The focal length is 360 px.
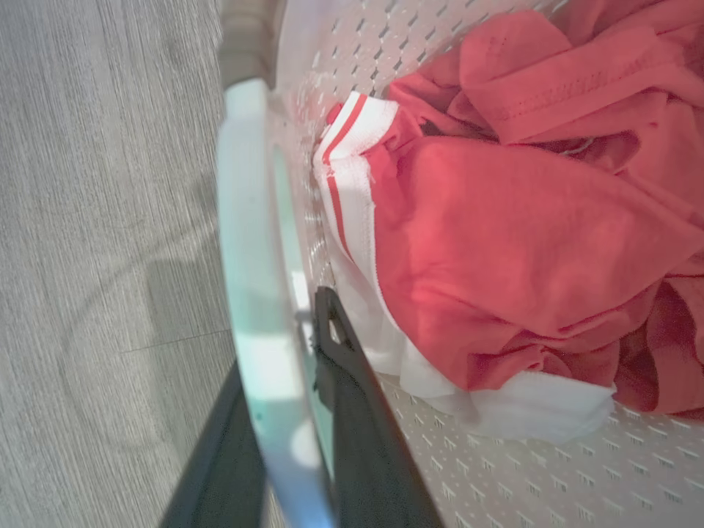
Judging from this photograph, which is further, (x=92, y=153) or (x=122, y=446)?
(x=122, y=446)

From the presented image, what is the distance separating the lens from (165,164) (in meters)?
0.218

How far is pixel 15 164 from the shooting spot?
20.7cm

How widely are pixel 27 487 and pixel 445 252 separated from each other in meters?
0.328

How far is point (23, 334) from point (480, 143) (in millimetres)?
300

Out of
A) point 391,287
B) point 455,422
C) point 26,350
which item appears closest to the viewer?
point 391,287

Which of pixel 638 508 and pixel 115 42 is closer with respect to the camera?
pixel 638 508

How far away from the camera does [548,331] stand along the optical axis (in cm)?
17.6

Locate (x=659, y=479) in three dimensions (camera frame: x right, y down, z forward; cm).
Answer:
(13.5, 9.5, 16.8)

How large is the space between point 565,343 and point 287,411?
0.169m

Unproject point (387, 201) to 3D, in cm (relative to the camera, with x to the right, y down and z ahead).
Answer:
(1.6, -2.8, 16.2)

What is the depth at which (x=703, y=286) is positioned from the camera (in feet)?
0.596

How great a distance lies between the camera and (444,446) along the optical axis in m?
0.185

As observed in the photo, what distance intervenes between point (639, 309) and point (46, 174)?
348mm

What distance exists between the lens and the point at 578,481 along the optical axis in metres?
0.174

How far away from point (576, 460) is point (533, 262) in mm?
99

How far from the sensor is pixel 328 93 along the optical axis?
0.490 feet

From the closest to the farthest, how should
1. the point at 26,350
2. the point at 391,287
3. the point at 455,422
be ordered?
the point at 391,287 → the point at 455,422 → the point at 26,350

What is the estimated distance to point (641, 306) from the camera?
0.188 metres

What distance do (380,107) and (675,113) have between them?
12.0 cm

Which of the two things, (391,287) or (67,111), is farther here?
(67,111)

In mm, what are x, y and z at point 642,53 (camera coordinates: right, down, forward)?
(111, -80, 141)

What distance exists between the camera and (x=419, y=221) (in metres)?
0.162
